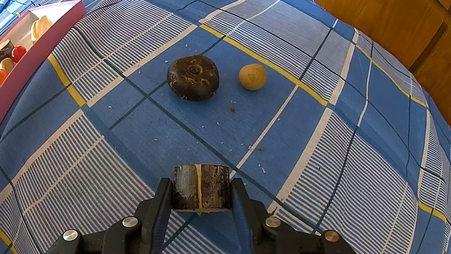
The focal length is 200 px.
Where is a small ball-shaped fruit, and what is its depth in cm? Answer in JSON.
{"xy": [253, 75], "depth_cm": 16.5}
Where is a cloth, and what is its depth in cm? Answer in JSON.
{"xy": [341, 144], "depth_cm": 15.3}
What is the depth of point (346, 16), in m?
0.260
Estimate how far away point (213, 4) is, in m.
0.242
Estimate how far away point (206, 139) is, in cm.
15.5
